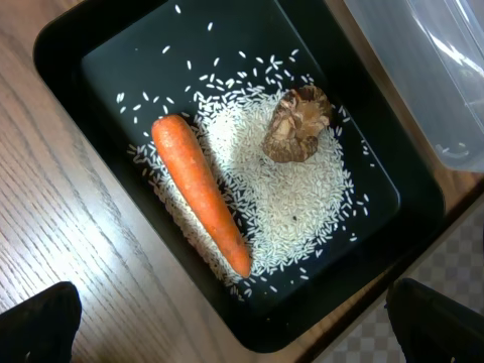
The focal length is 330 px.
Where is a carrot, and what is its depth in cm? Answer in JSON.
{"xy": [175, 140], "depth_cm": 22.5}
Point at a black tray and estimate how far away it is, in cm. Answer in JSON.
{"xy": [99, 59], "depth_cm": 24.5}
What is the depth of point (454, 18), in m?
0.18
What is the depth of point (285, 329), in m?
0.25
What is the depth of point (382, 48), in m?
0.26
